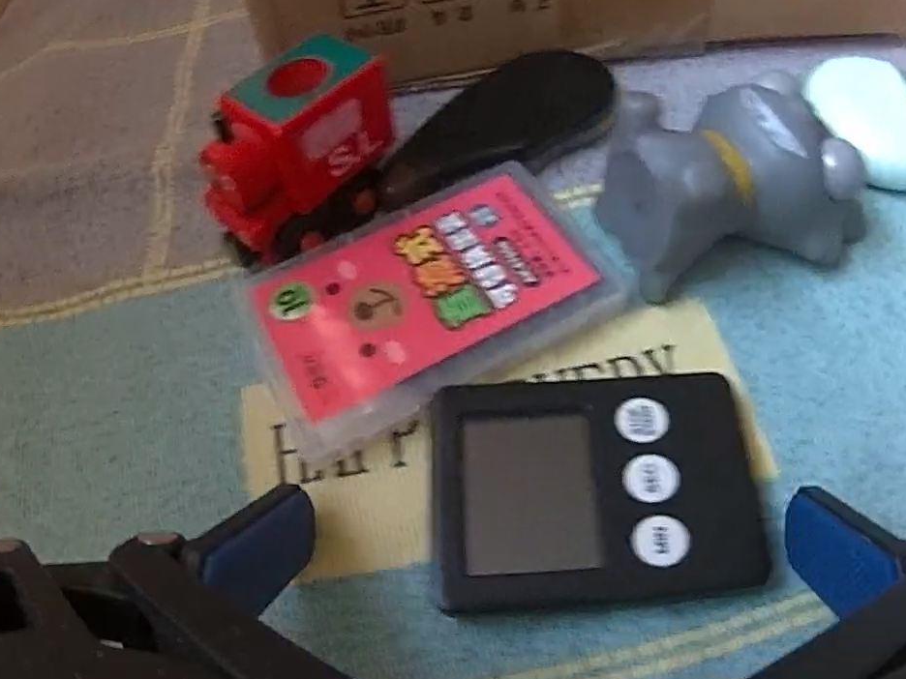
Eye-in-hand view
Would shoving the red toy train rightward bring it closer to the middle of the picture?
yes
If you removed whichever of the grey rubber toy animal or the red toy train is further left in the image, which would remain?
the grey rubber toy animal
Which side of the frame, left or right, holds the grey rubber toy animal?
right
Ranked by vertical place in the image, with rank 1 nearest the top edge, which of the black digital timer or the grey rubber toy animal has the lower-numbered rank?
the grey rubber toy animal
